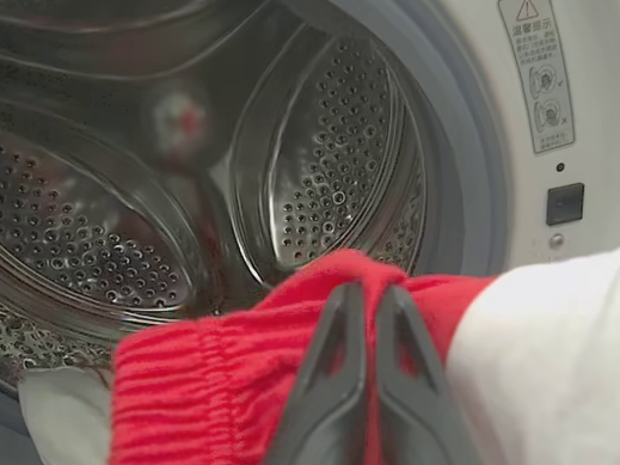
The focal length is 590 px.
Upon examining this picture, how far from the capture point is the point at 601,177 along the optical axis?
0.293m

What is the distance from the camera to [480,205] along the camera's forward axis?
287 mm

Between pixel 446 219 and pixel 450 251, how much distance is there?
0.017m

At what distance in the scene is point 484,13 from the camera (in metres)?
0.255

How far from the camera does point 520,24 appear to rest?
0.259m

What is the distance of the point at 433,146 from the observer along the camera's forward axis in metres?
0.286

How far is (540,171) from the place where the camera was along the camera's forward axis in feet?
0.952

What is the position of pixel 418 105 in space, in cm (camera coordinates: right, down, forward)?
(5.4, -6.2, 28.4)

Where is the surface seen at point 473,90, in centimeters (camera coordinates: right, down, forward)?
(7.6, -6.5, 26.6)

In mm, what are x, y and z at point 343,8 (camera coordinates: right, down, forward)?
(15, -96, 252)

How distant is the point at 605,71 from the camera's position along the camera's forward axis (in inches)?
10.65

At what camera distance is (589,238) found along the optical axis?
306 mm

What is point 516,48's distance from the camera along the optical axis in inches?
10.39
